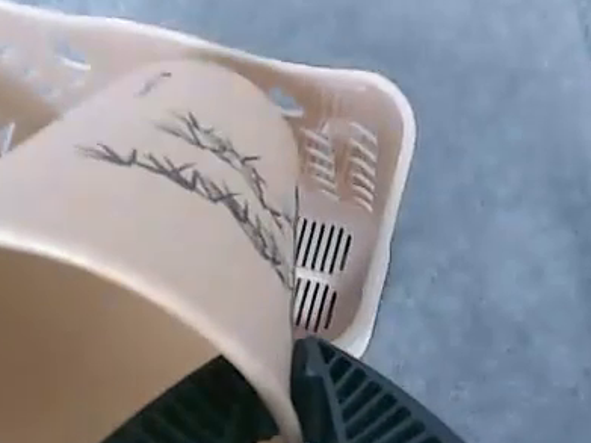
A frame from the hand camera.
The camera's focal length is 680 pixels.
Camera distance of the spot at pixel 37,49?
21.2 centimeters
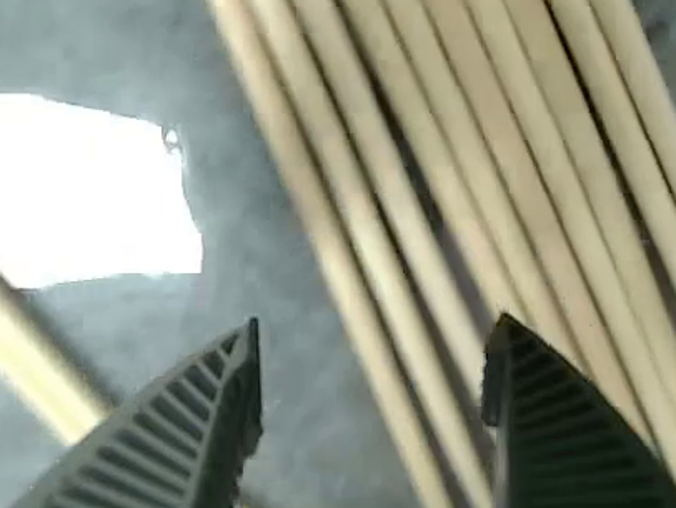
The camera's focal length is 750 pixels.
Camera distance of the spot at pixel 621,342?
15.5 centimeters
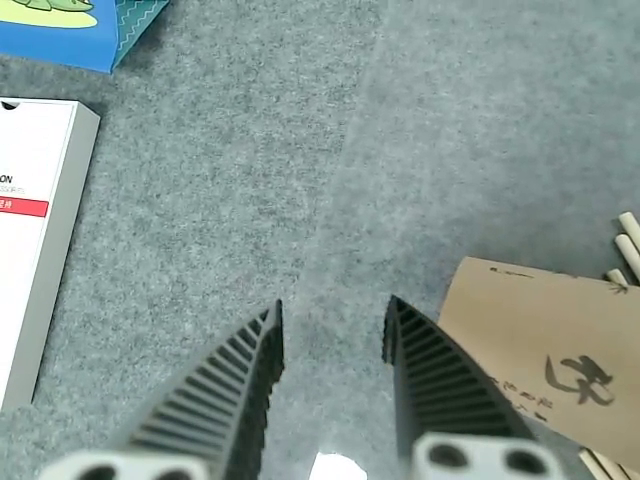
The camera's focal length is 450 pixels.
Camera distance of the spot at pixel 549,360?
16.0 centimeters
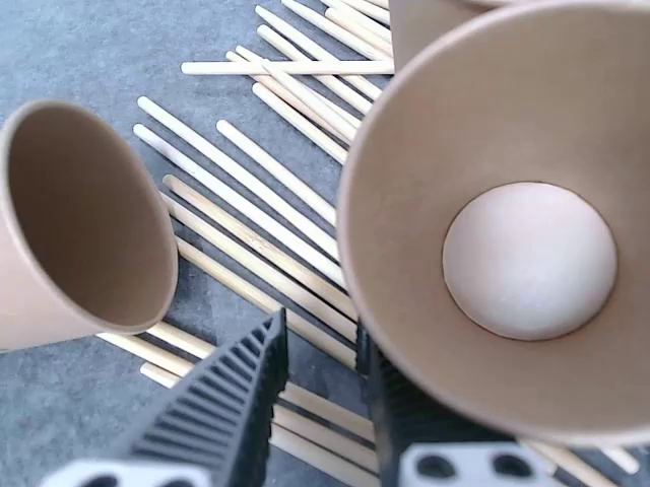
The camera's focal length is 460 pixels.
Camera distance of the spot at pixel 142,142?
20.9 centimeters
